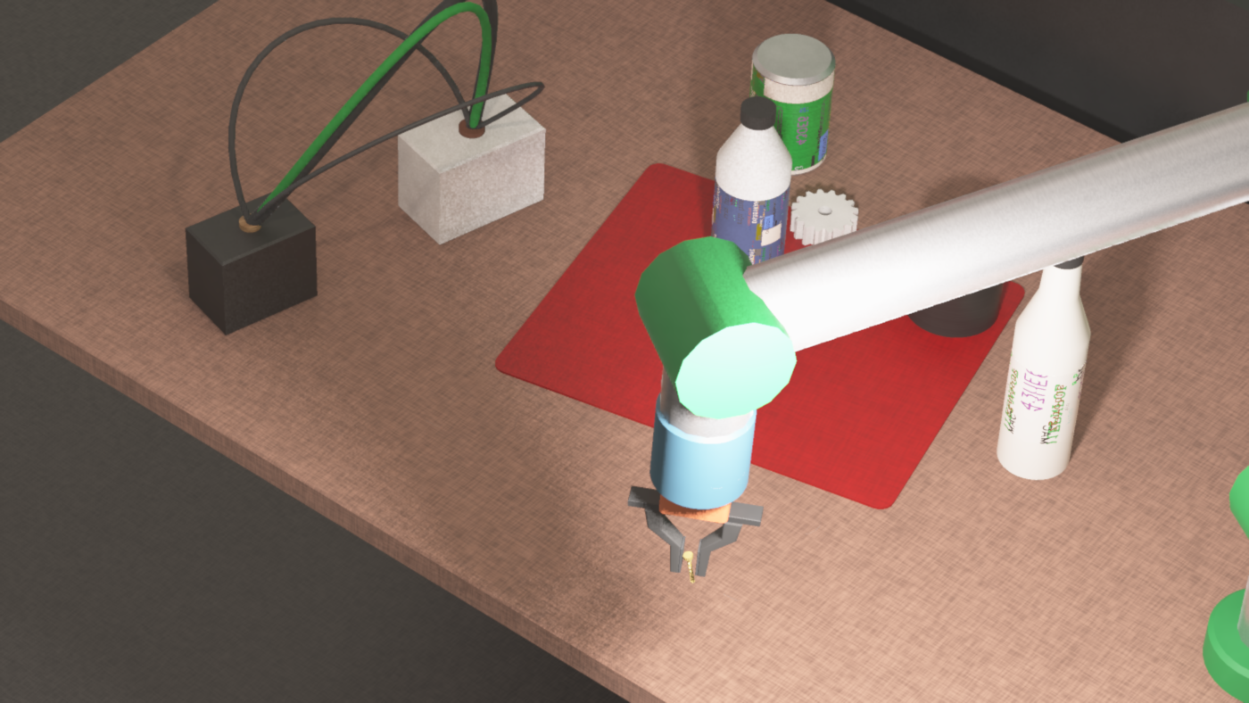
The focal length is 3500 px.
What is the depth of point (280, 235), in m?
2.94
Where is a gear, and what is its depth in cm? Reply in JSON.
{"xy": [823, 217], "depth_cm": 307.9}
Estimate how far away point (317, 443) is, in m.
2.87
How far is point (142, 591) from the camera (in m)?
3.79
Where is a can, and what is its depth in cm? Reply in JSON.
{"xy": [797, 94], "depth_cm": 308.8}
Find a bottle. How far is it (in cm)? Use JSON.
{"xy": [753, 184], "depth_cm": 293.7}
